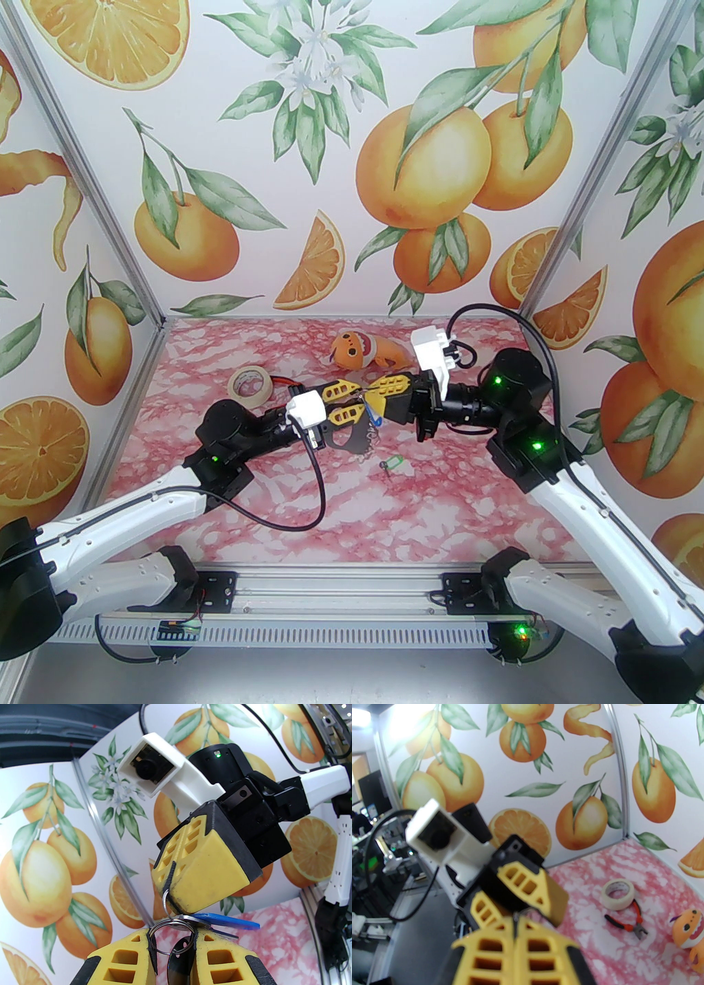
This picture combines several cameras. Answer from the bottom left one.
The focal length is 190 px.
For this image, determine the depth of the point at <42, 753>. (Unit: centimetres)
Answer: 189.2 centimetres
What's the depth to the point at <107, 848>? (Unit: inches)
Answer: 32.4 inches
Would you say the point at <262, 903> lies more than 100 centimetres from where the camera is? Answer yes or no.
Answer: No
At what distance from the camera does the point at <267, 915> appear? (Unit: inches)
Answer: 22.3 inches
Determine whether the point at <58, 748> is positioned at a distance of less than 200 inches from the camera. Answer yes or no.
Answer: Yes
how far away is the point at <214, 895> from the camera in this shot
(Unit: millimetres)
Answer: 83 millimetres
